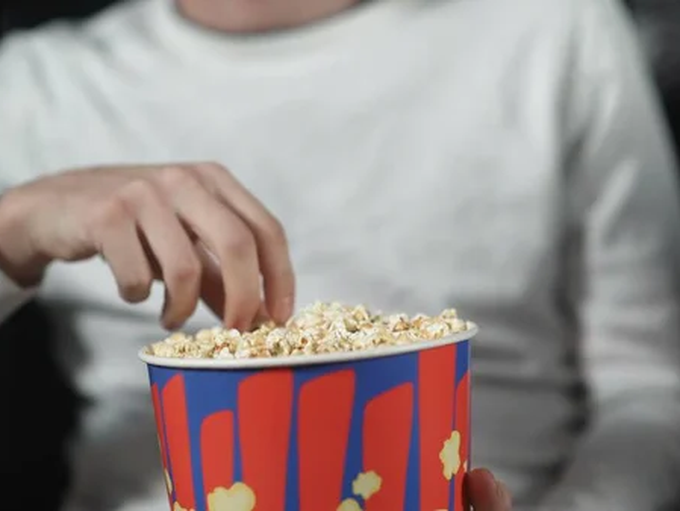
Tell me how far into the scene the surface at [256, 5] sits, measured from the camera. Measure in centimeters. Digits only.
119.8

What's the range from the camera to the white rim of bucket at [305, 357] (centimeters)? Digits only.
83.9

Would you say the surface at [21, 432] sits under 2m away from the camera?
Yes.

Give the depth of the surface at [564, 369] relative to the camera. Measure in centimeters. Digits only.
117.3

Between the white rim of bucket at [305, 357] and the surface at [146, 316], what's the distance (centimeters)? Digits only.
34.6

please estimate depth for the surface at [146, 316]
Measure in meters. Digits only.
1.162

